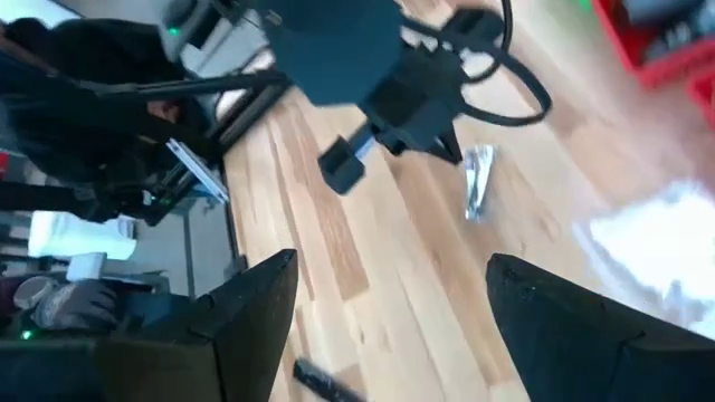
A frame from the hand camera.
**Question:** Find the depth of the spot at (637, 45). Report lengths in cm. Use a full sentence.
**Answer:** From the lens, the spot at (637, 45) is about 32 cm away.

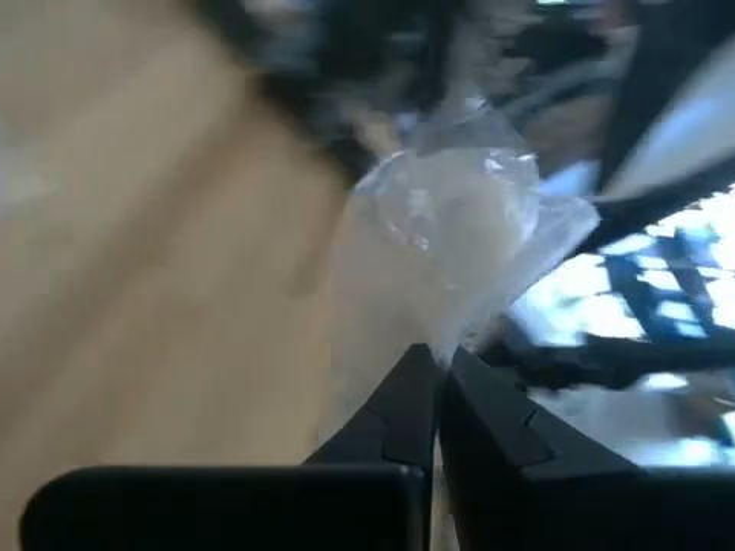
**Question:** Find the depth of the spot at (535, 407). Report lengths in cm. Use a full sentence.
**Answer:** From the lens, the spot at (535, 407) is about 7 cm away.

